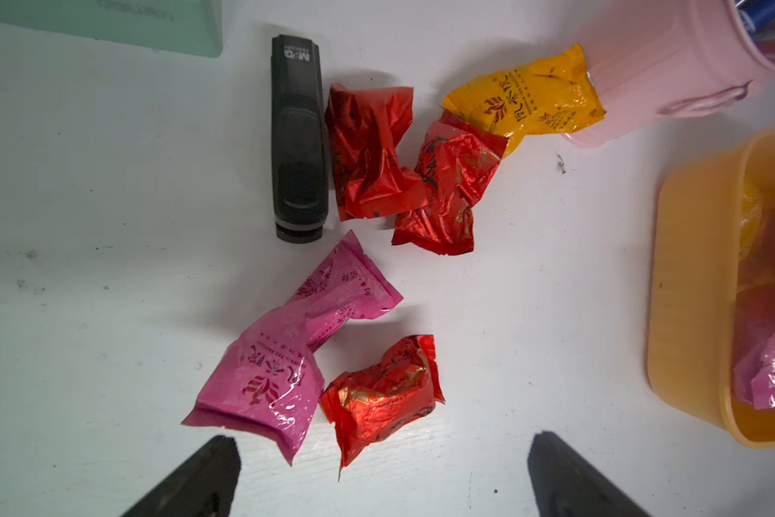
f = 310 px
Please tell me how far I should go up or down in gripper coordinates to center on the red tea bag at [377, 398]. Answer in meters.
In gripper coordinates, the vertical correction needed to align with the red tea bag at [377, 398] is 0.046 m down.
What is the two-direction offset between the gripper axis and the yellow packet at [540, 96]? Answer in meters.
To line the gripper up with the yellow packet at [540, 96] in its own frame, it should move 0.101 m to the right and 0.093 m up.
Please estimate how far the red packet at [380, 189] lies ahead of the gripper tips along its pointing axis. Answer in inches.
Roughly 4.7 in ahead of the tips.
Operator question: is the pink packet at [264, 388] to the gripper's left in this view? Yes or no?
Yes
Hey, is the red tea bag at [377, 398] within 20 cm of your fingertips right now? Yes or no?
Yes
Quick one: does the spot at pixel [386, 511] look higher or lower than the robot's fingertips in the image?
The spot at pixel [386, 511] is lower in the image.
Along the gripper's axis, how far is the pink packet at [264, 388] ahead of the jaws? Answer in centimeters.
4.1 cm forward.
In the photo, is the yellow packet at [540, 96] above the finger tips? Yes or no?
Yes.
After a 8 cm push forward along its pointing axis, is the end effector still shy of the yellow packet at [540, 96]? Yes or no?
Yes
